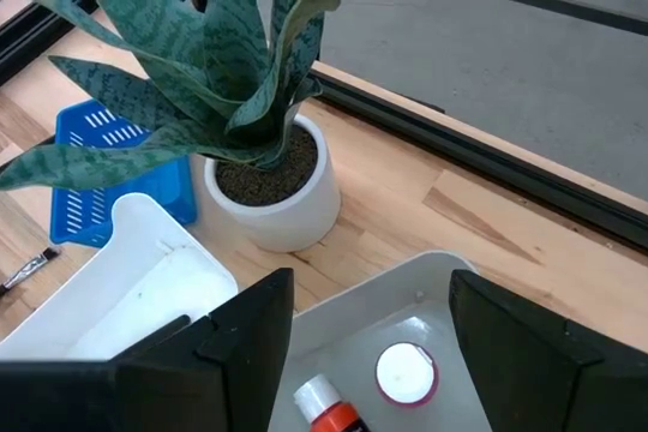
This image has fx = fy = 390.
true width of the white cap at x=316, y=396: 2.6 cm
